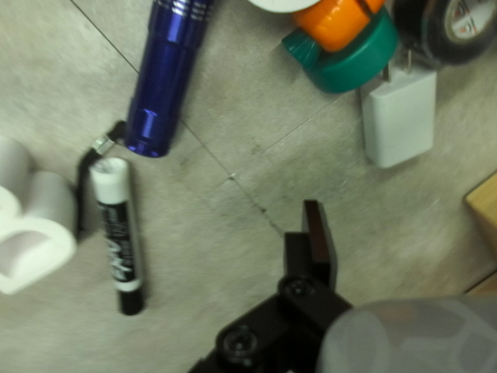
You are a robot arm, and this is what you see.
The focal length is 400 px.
### If the orange toy tows the black tape roll behind it, which way is the pair heading in the image, left or right?
left

### Which way, right or left, should the view swing so the shot moves off the orange toy and onto the black tape roll?
right

